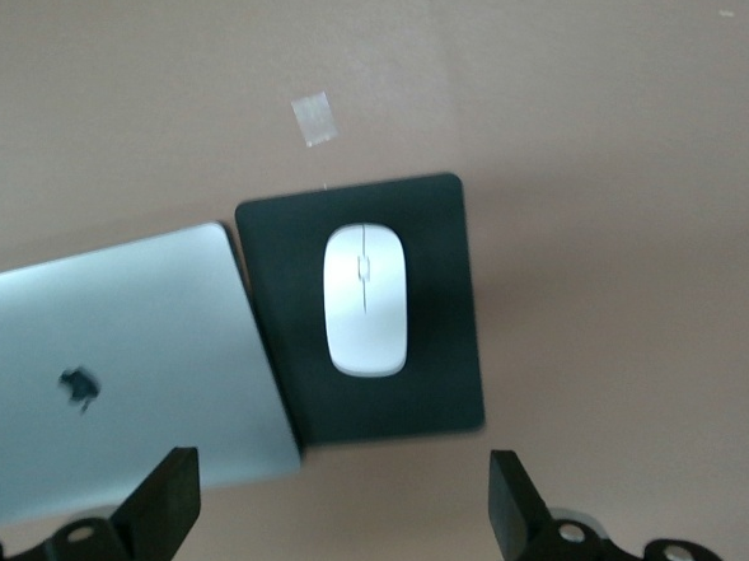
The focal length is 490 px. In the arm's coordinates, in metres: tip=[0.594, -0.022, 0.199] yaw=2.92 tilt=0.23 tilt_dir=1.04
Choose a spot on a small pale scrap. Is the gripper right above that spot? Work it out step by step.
Small pale scrap: at (312, 110)
Where the gripper would land: (380, 281)
Offset right in the image ≈ -0.046 m
Offset up in the image ≈ 0.116 m
Image right, in the arm's axes = (cos(yaw), sin(yaw)) = (cos(2.92), sin(2.92)) = (-0.976, 0.220)
Image up, in the arm's axes = (-sin(yaw), cos(yaw)) = (-0.220, -0.976)
Move = offset right * image right + offset up * image up = -0.046 * (-0.976, 0.220) + 0.116 * (-0.220, -0.976) = (0.019, -0.123) m
New position = tip + move = (0.594, -0.022) + (0.019, -0.123) = (0.613, -0.145) m
Distance to move = sqrt(0.019^2 + (-0.123)^2) = 0.124 m
Lined up (within 0.02 m)? 0.124 >= 0.02, so no
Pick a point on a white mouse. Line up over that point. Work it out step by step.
White mouse: at (365, 269)
Where the gripper would land: (380, 281)
Offset right in the image ≈ -0.011 m
Offset up in the image ≈ 0.009 m
Image right, in the arm's axes = (cos(yaw), sin(yaw)) = (cos(2.92), sin(2.92)) = (-0.976, 0.220)
Image up, in the arm's axes = (-sin(yaw), cos(yaw)) = (-0.220, -0.976)
Move = offset right * image right + offset up * image up = -0.011 * (-0.976, 0.220) + 0.009 * (-0.220, -0.976) = (0.009, -0.011) m
New position = tip + move = (0.594, -0.022) + (0.009, -0.011) = (0.603, -0.033) m
Distance to move = sqrt(0.009^2 + (-0.011)^2) = 0.014 m
Lined up already (within 0.02 m)? 0.014 < 0.02, so yes
